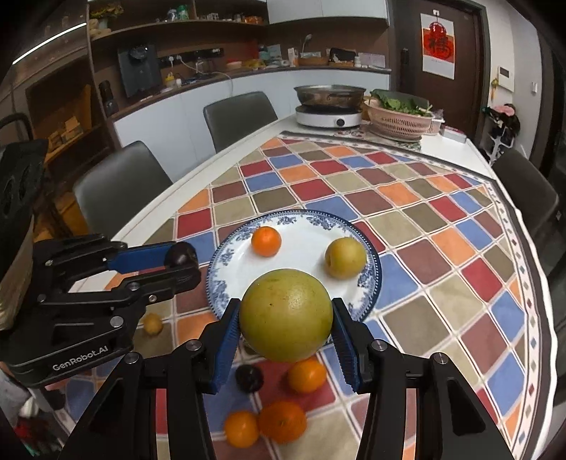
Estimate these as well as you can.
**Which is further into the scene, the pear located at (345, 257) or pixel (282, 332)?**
the pear located at (345, 257)

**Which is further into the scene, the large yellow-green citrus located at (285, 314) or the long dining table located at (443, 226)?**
the long dining table

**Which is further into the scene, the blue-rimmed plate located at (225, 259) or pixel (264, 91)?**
pixel (264, 91)

